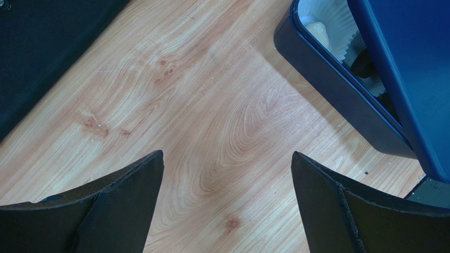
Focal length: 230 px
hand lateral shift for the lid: Right by 12.8 cm.
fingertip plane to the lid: 8.5 cm.
